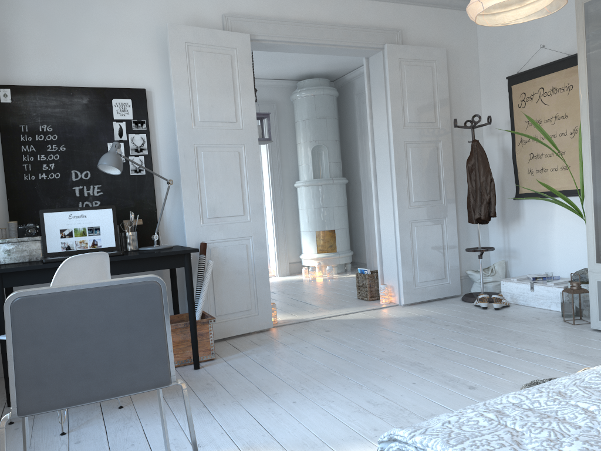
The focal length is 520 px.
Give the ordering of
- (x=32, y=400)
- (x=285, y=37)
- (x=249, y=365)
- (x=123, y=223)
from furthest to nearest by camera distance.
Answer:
(x=285, y=37)
(x=123, y=223)
(x=249, y=365)
(x=32, y=400)

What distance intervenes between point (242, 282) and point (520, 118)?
9.51 feet

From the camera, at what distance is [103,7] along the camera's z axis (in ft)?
12.1

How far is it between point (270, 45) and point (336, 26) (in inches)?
24.2

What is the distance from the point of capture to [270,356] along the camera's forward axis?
11.2 feet

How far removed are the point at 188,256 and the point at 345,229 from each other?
433cm

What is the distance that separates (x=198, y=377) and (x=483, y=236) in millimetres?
3331

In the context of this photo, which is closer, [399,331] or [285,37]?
[399,331]

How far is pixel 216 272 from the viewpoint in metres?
3.92

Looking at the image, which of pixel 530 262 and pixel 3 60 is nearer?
pixel 3 60

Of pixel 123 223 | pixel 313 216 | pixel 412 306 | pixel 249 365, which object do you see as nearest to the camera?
pixel 249 365

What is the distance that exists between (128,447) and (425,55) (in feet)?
13.3

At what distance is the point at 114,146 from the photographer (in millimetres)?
3293

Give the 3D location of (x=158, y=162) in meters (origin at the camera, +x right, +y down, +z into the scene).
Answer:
(-1.06, -0.54, 3.87)

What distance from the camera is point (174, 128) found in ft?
12.8

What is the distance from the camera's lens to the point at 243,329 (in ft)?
13.3

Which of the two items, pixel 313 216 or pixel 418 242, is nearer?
pixel 418 242

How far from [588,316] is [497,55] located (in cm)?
261

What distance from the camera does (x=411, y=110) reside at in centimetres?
471

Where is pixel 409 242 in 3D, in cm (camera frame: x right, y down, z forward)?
(99, 7, 472)

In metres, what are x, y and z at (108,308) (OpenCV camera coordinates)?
(-0.55, 0.21, 1.48)

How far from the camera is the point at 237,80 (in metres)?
4.02

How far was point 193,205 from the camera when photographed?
3817 millimetres
